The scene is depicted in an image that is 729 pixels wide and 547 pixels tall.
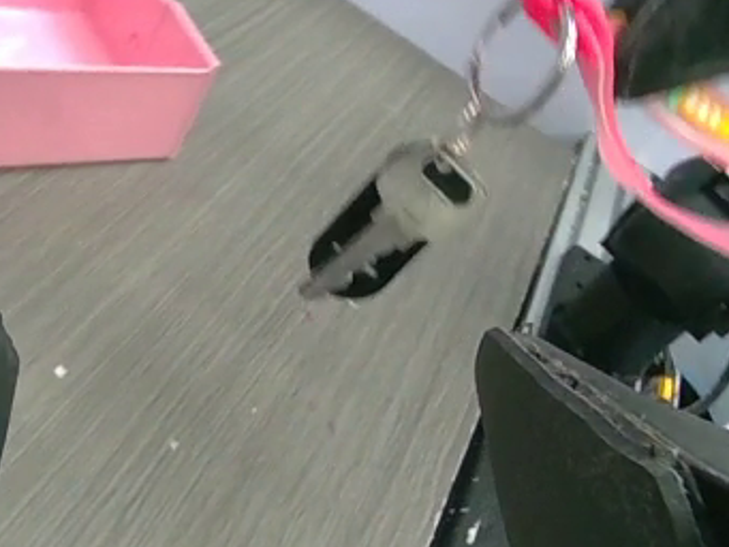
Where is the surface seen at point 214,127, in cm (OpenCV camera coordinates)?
(-10.0, -9.7, 54.9)

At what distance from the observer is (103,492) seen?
1.136ft

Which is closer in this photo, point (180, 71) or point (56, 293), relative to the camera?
point (56, 293)

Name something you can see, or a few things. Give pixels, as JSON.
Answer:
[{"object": "keyring", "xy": [663, 152]}, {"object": "black-headed key", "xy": [388, 229]}]

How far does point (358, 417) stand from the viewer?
444 mm

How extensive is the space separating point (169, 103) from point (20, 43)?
0.405 feet

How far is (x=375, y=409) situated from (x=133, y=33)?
275 mm

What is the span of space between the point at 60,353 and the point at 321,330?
151 mm

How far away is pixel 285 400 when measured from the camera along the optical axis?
0.427m

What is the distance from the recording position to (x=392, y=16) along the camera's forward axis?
31.11 inches

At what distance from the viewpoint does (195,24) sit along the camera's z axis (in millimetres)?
622

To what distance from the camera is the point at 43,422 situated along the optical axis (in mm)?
352

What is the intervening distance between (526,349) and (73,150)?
1.237 ft

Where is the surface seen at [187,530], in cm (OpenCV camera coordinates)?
(-7.6, 10.9, 35.4)

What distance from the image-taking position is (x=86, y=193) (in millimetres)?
453

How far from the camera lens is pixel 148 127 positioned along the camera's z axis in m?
0.470

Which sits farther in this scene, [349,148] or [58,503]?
[349,148]

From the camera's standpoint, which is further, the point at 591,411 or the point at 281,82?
the point at 281,82
